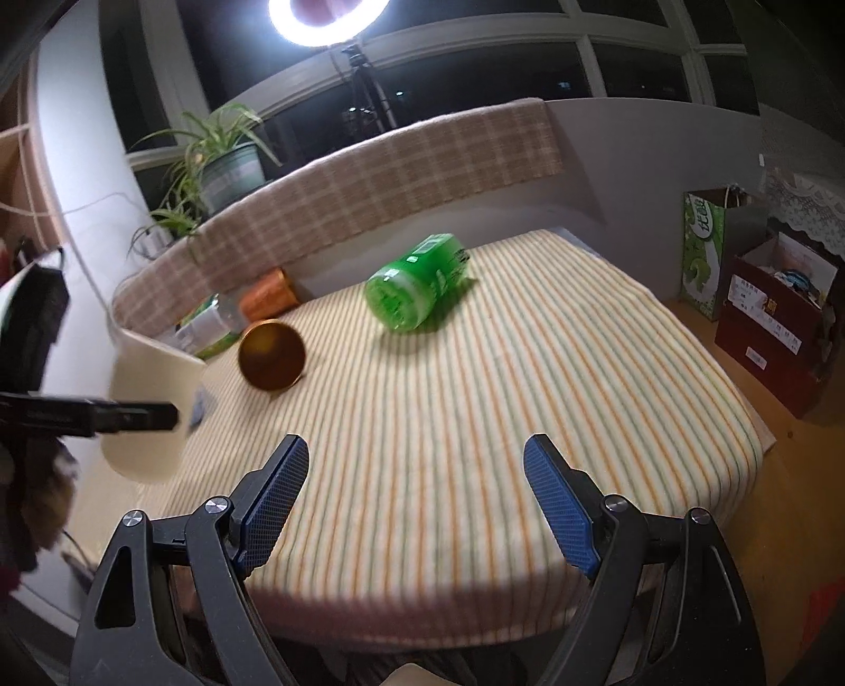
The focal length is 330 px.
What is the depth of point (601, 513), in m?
0.067
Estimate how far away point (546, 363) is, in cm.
22.6
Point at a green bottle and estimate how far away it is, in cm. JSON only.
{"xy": [403, 291], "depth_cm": 28.4}
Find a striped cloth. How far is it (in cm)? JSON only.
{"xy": [418, 536], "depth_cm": 15.6}
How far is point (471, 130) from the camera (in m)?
0.375
